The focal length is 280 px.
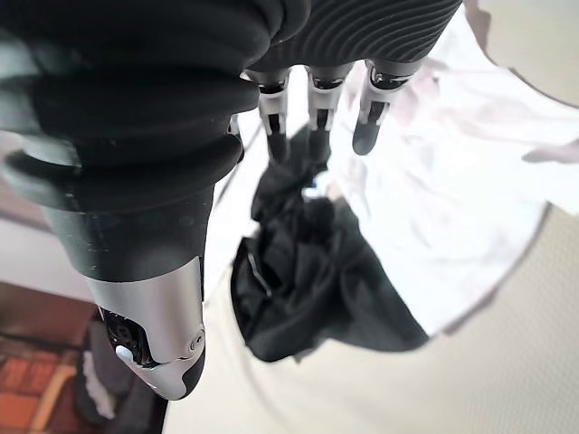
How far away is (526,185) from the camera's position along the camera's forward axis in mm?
187

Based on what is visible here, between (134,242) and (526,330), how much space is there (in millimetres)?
218

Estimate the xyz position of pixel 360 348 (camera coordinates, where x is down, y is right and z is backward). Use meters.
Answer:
(0.105, 0.074, -0.254)

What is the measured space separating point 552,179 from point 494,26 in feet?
0.561

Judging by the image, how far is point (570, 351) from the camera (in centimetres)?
15.6

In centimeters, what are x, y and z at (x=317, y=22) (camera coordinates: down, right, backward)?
(-5.8, 1.1, -7.9)

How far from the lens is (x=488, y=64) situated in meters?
0.246

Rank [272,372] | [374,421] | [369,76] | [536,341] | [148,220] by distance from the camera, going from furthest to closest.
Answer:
[272,372] → [374,421] → [536,341] → [369,76] → [148,220]

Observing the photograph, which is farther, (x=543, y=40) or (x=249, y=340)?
(x=249, y=340)

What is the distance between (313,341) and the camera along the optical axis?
29.3 cm

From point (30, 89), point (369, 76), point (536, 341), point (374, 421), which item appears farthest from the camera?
point (374, 421)

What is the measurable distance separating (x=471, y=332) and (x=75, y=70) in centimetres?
23.6

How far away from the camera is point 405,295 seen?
220mm

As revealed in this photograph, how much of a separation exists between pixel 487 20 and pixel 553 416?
32.2 centimetres

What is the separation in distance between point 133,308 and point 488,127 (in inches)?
10.74

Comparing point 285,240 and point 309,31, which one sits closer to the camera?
point 309,31

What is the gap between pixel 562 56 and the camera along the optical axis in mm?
198

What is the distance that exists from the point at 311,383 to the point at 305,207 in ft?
0.671

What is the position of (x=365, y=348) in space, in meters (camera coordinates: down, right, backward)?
(0.102, 0.076, -0.248)

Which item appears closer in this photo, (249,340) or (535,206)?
(535,206)

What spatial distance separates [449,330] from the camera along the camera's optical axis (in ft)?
0.650

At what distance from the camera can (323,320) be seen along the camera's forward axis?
0.271 meters

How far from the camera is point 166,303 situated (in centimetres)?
8.4
